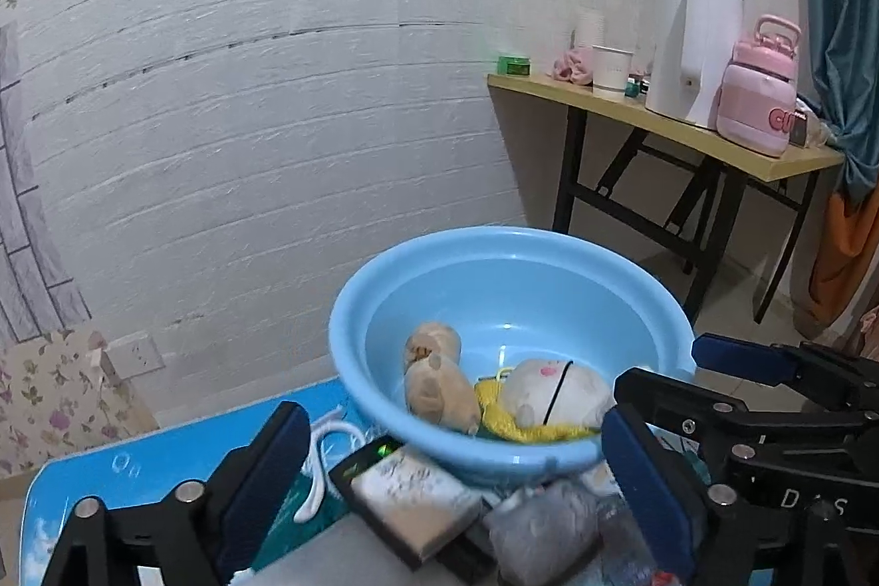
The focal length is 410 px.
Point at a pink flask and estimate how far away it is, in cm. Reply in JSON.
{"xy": [758, 96], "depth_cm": 32.8}
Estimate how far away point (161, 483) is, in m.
0.234
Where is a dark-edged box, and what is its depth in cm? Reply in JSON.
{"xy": [412, 499], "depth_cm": 20.5}
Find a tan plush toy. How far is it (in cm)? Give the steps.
Pixel: (435, 379)
Endpoints: (405, 391), (464, 373)
Span in pixels = √((464 - 405)² + (391 - 373)²) = 62 px
Physical span ≈ 4.4 cm
Distance = focal length · physical span / span in pixels = 410 · 4.4 / 62 = 29.1 cm
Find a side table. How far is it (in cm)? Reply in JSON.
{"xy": [705, 143], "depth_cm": 41.1}
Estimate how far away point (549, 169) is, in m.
0.948
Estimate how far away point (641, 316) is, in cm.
30.5
